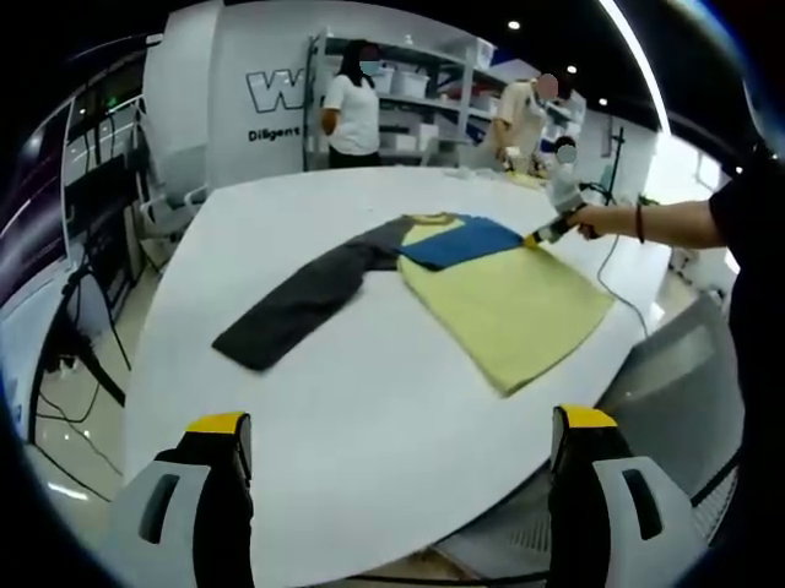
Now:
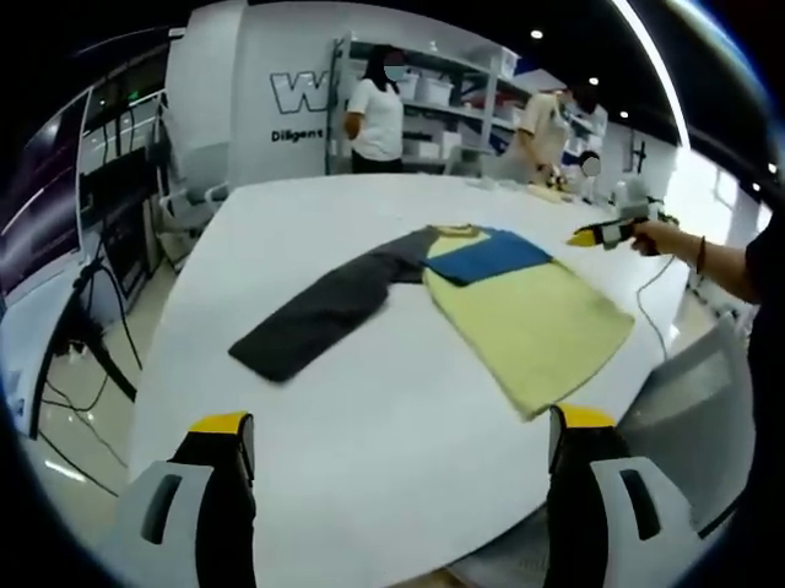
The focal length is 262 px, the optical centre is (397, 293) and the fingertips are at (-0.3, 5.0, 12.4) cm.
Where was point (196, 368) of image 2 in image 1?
[182, 364]
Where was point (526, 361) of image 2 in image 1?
[503, 341]
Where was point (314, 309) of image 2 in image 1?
[291, 301]
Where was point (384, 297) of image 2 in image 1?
[359, 284]
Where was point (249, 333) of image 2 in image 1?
[230, 327]
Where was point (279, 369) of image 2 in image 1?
[260, 359]
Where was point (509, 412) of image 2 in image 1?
[485, 388]
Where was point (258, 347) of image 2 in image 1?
[239, 339]
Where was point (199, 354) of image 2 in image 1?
[183, 351]
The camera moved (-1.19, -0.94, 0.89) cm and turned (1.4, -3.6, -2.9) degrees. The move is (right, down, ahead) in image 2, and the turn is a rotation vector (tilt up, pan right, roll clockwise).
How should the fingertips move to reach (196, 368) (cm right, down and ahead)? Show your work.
Same point in image 1: (182, 364)
Lens distortion: too large to triangulate
Depth by eye ≈ 21.9 cm
Right of the camera ≈ -22.5 cm
Down from the camera ≈ 8.3 cm
Offset = (right, down, depth) − fingertips = (-22.5, 8.3, 21.9) − (-0.3, 5.0, 12.4) = (-22.2, 3.3, 9.5) cm
Would closing now pinch that exact spot? no
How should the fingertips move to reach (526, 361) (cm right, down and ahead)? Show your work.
Same point in image 1: (503, 341)
Lens distortion: too large to triangulate
Depth by eye ≈ 27.3 cm
Right of the camera ≈ 15.1 cm
Down from the camera ≈ 8.0 cm
Offset = (right, down, depth) − fingertips = (15.1, 8.0, 27.3) − (-0.3, 5.0, 12.4) = (15.4, 3.0, 14.9) cm
Would closing now pinch that exact spot? no
